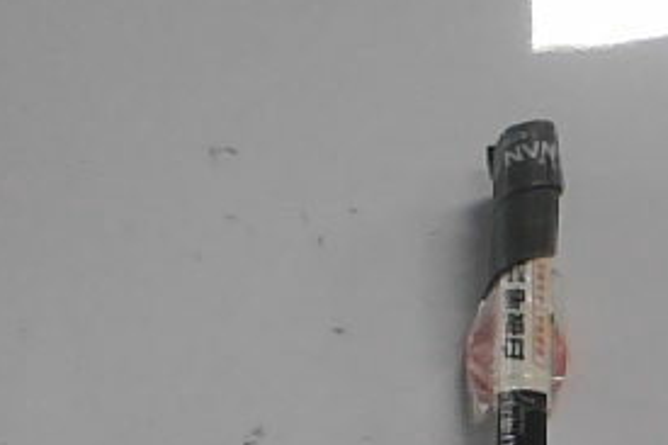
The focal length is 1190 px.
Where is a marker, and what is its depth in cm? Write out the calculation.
Pixel: (525, 159)
Edge pixels: (492, 364), (563, 363)
Size in pixels = √((563 − 492)² + (364 − 363)²) = 71 px
Physical size ≈ 2.1 cm
Distance from the camera = focal length × physical size ÷ size in pixels = 1190 × 2.1 ÷ 71 = 35.2 cm
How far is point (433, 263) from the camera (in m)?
0.36
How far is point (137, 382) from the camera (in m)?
0.35
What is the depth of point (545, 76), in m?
0.38
